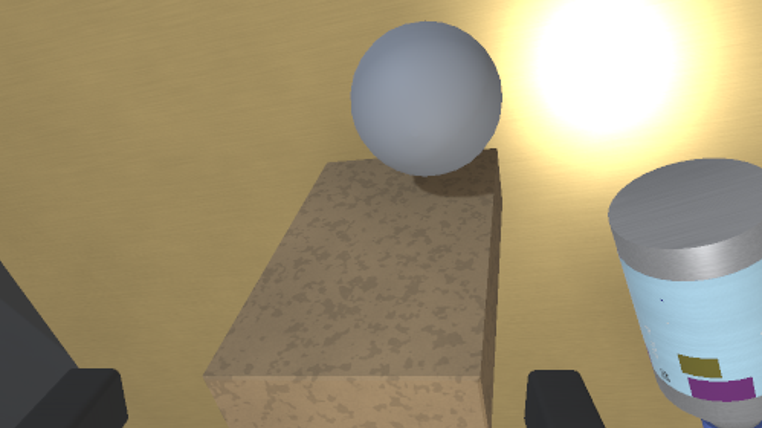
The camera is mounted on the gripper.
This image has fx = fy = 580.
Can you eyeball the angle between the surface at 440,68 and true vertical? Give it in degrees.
42 deg
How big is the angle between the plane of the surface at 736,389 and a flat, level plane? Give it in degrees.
1 deg
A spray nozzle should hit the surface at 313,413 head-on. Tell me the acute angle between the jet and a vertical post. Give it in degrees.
0 deg
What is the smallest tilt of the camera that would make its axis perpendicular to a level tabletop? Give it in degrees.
35 deg
